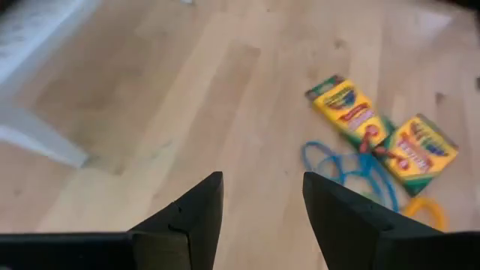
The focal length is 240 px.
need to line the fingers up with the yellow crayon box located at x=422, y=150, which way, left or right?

Right.

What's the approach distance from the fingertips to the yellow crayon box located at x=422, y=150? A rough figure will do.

20 cm.

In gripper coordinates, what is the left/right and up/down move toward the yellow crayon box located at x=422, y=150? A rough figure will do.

23 cm right / 7 cm down.

